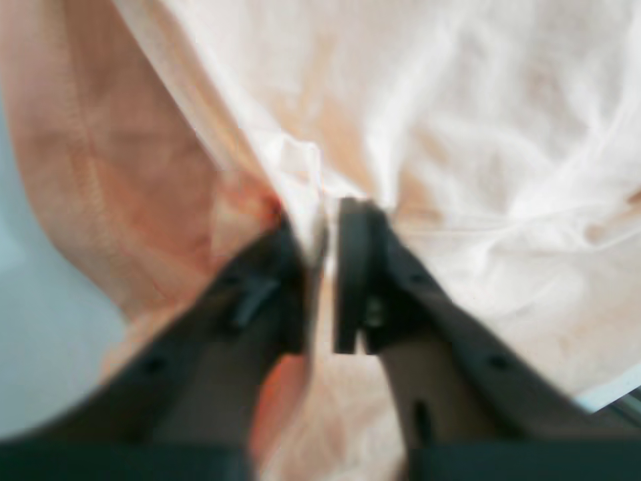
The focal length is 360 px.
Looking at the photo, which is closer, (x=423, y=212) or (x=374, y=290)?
(x=374, y=290)

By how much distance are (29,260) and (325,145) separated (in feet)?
0.354

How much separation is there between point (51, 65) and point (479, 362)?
0.135 meters

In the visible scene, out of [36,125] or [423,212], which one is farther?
[423,212]

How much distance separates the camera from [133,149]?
4.64 inches

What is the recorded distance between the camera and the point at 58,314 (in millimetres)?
131

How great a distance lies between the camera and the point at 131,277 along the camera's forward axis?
12.7cm

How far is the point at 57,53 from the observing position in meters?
0.107

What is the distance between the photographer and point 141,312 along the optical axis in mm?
132

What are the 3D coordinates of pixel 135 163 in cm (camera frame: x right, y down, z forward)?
(-6.0, -2.5, 11.9)

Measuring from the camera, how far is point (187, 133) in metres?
0.117

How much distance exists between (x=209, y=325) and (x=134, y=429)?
23 mm

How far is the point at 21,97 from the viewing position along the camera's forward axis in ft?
0.358

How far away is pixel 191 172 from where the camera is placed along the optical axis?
121 millimetres

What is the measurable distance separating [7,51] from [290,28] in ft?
0.276

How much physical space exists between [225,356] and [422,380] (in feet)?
0.131

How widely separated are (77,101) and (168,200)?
0.038m

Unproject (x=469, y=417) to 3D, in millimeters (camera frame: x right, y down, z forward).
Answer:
(24, 28, 57)

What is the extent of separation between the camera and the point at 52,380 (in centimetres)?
13.7

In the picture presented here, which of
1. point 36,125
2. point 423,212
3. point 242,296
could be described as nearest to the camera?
point 242,296

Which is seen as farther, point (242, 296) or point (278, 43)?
point (278, 43)

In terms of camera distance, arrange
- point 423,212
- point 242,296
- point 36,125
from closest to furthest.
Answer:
point 242,296 < point 36,125 < point 423,212

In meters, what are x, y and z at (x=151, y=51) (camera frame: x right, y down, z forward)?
(-0.049, -0.055, 0.107)
